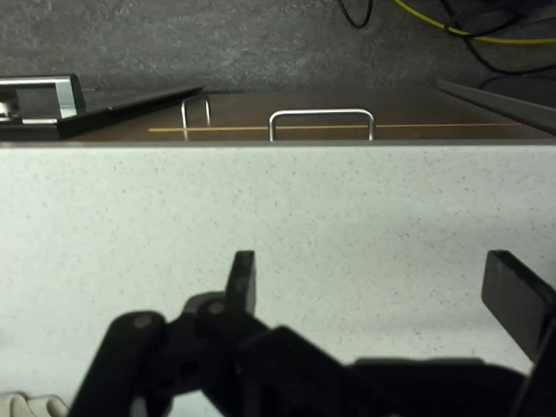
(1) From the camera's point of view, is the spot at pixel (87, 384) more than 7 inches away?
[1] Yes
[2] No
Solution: [2] No
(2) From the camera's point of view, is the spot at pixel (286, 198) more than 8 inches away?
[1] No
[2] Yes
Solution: [2] Yes
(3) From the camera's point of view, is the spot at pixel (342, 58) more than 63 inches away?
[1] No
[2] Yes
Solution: [1] No
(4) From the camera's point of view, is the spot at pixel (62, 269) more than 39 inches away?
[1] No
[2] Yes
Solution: [1] No
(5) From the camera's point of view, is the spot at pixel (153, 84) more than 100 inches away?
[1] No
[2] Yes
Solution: [1] No
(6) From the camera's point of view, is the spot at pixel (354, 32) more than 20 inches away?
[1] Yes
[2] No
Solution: [1] Yes
